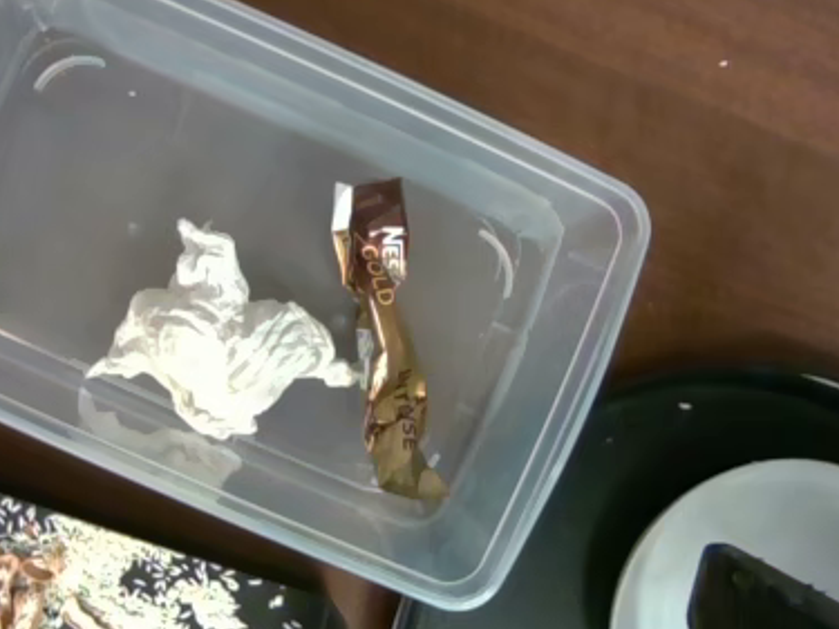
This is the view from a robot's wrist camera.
how far till the fingertips are even with the small brown-and-gold wrapper at pixel 370,213
(A) 18.9 inches
(B) 34.5 inches
(C) 5.7 inches
(D) 10.4 inches
Answer: D
need to line the fingers up with the small brown-and-gold wrapper at pixel 370,213, which way, left or right?
(A) left
(B) right
Answer: B
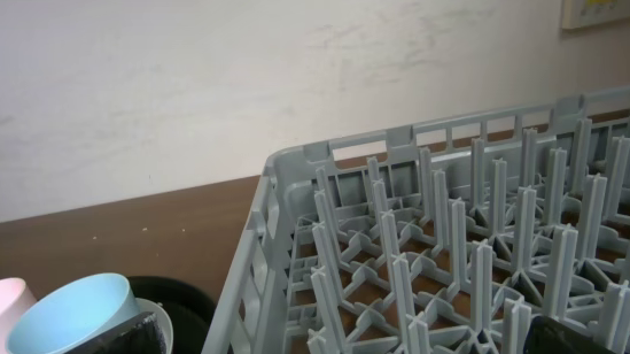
how far till the fingertips are even with the small pink cup at pixel 4,297
(A) 4.5 inches
(B) 3.1 inches
(C) 6.5 inches
(D) 2.1 inches
Answer: C
need to line the fingers up with the blue cup at pixel 93,302, which way, left or right?
(A) right
(B) left
Answer: B
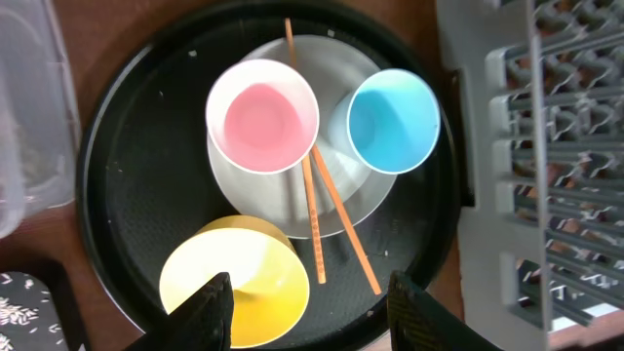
how far till the fingertips are even with the blue cup at pixel 384,122
(A) 18.8 inches
(B) 8.7 inches
(C) 12.8 inches
(D) 5.9 inches
Answer: B
need to line the fingers up with the blue cup at pixel 384,122, which way, left or right?
(A) left
(B) right
Answer: B
